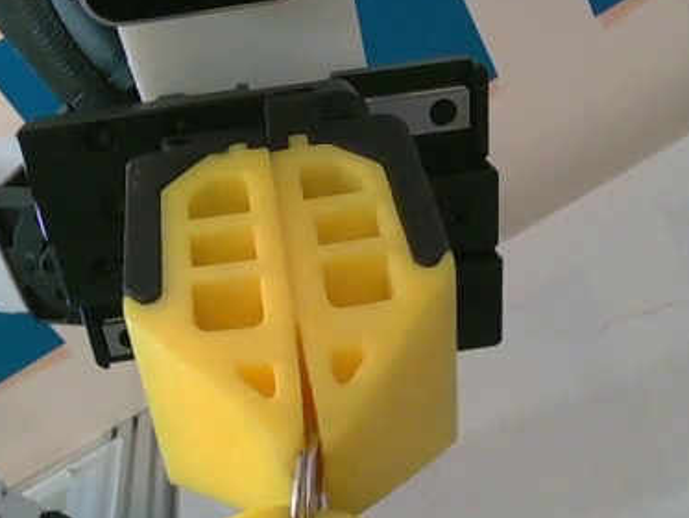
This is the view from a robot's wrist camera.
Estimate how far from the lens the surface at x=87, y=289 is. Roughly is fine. Approx. 6 inches
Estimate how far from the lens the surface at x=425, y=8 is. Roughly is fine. Approx. 28 inches
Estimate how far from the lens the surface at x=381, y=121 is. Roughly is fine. Approx. 5 inches
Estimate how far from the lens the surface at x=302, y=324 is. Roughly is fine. Approx. 4 inches
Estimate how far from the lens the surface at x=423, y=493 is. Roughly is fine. Approx. 21 inches
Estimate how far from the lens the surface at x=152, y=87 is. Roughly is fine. Approx. 6 inches
